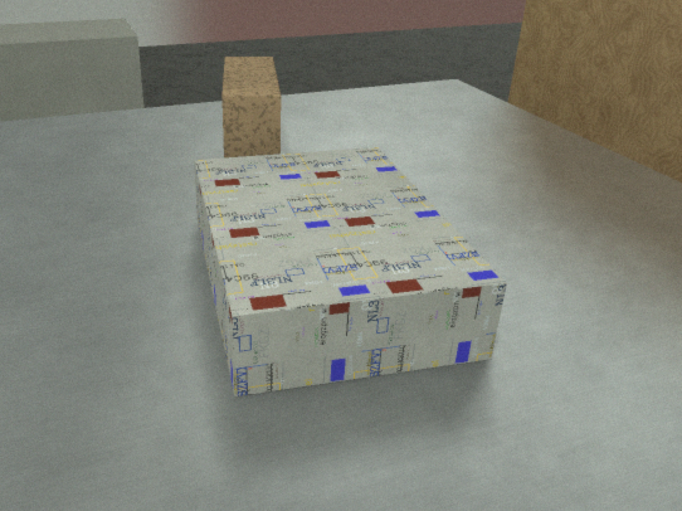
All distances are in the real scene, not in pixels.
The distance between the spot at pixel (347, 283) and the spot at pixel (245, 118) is 24 cm.
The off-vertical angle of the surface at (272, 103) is 0°.
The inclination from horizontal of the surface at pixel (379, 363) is 90°.
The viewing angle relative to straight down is 59°.
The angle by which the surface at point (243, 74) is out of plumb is 90°.
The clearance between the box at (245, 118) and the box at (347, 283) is 4 cm.
